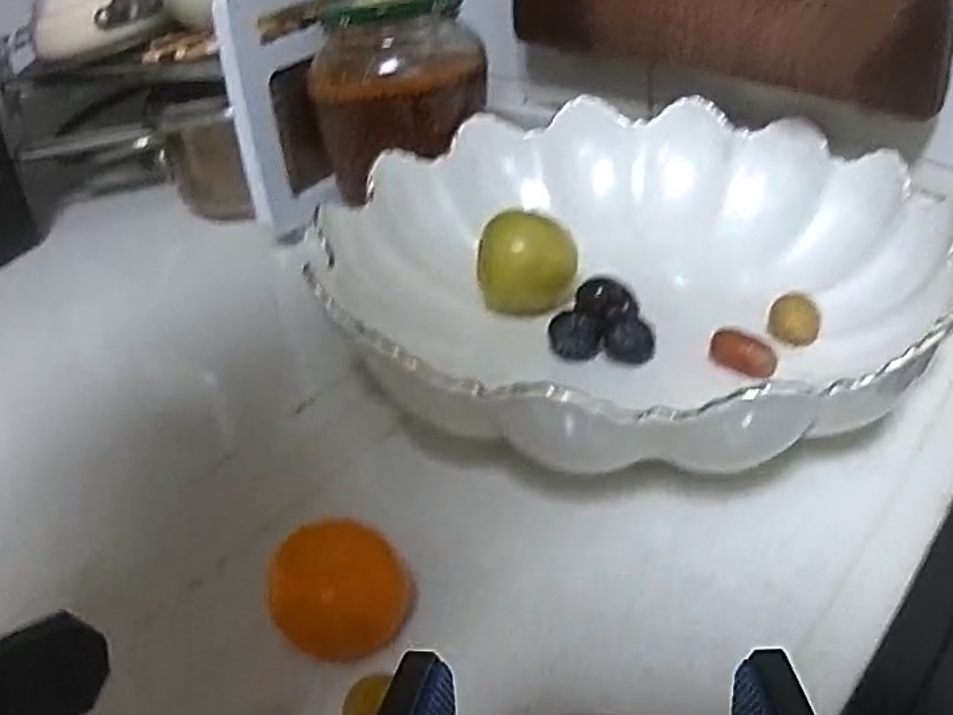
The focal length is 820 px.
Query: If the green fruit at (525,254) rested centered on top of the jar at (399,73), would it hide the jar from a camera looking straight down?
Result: no
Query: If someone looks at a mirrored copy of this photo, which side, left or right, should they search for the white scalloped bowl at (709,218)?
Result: left
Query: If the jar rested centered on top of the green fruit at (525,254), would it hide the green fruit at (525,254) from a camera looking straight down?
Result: yes
